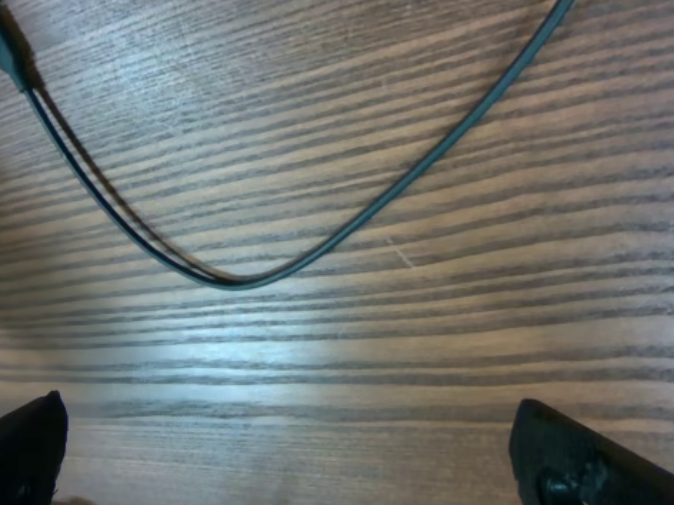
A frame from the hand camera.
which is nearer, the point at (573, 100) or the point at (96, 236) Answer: The point at (573, 100)
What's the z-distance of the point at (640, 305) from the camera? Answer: ~16.3 cm
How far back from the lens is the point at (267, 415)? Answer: ~22.3 cm
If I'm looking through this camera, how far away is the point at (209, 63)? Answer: ~16.5 cm
